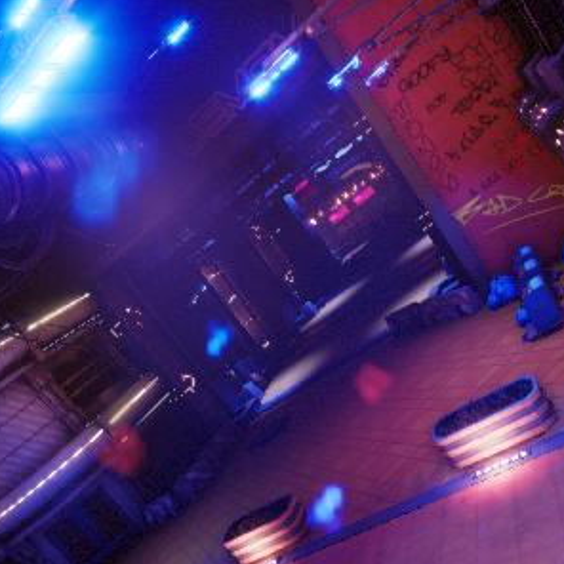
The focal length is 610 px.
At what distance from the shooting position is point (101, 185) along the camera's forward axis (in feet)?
65.2

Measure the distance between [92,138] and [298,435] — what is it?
11.6 meters

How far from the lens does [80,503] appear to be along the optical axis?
22.3 meters

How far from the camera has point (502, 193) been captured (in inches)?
773

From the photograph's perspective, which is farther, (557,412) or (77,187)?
(77,187)

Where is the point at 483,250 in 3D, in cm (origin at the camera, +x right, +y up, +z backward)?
(635, 78, -2018)

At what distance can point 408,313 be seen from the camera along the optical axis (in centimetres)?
2327

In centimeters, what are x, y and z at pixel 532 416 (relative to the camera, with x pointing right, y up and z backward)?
(468, -257, -1124)

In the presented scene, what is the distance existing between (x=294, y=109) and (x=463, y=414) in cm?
1628

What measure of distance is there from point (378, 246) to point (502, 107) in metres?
33.0

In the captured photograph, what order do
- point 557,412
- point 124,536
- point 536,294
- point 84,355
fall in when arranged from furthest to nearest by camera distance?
1. point 84,355
2. point 124,536
3. point 536,294
4. point 557,412

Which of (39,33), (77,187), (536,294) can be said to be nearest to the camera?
(39,33)

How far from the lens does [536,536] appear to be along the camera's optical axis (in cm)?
887

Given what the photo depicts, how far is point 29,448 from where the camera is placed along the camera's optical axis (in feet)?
70.4

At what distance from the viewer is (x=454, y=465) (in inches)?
474

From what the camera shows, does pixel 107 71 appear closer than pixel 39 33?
No

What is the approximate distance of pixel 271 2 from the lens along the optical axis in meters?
22.0

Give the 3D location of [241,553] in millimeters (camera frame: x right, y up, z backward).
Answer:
(-1016, -6751, -14068)

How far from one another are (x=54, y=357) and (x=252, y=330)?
14.0 m

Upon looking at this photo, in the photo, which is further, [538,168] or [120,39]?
[120,39]

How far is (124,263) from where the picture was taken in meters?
29.2

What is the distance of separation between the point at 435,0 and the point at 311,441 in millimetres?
13103

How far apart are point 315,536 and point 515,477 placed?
4.99 m
